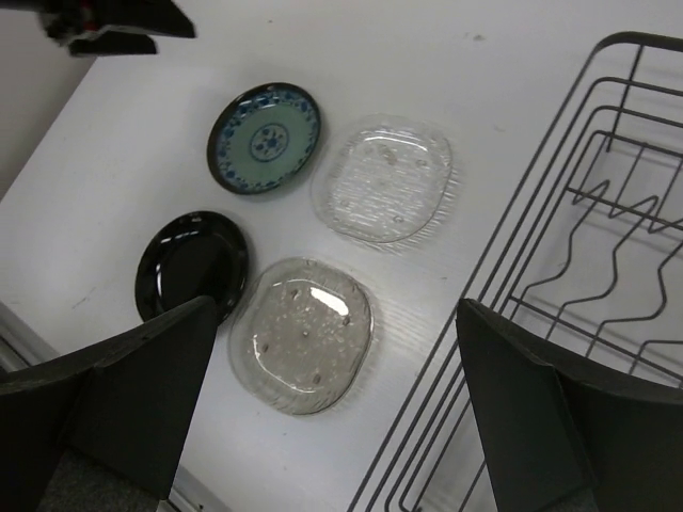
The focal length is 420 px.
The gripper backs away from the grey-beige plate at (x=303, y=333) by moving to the right.
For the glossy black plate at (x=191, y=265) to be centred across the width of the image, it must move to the right.
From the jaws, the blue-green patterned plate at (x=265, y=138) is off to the left as seen in the photo.
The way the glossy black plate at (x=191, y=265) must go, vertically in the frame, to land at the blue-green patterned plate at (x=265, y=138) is up.
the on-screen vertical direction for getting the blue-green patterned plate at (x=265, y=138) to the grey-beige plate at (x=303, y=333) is down
